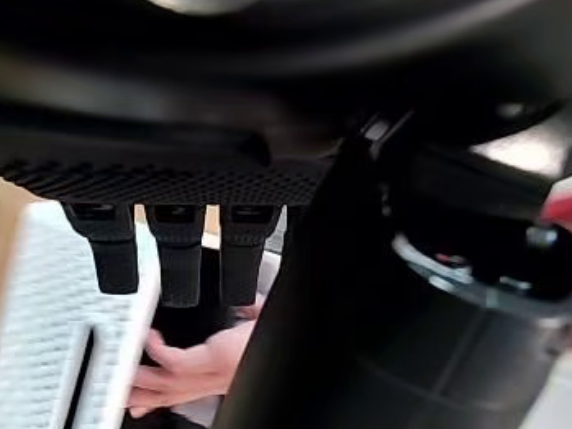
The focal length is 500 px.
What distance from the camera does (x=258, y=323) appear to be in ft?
0.24

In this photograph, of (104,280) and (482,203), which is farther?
(104,280)

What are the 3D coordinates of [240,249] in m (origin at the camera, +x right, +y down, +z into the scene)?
(-0.015, 0.012, 0.163)

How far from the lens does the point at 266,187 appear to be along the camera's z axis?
3.44 inches

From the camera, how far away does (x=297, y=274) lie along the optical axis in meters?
0.07

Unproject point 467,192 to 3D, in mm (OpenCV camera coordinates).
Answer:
(22, -2, 65)

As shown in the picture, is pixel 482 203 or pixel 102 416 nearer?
pixel 482 203

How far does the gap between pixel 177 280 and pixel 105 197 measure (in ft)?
0.38

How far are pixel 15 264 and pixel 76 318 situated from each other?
0.241 feet

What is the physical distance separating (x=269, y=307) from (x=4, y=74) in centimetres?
4.3

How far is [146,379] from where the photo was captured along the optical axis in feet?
1.03

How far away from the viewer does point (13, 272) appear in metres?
0.32

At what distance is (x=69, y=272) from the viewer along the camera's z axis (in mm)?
301

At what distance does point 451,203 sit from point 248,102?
0.091 ft

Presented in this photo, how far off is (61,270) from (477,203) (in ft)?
0.96

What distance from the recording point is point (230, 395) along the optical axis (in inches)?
2.93

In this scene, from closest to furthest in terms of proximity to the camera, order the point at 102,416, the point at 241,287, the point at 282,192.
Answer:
the point at 282,192 < the point at 241,287 < the point at 102,416

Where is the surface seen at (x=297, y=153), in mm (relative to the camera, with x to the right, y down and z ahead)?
(1, -8, 70)

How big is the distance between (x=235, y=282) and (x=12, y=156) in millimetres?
121

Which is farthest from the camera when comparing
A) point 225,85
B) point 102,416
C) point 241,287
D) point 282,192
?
point 102,416

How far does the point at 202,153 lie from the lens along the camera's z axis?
68 mm

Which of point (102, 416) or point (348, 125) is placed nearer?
point (348, 125)

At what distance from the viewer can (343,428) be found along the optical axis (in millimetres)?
59
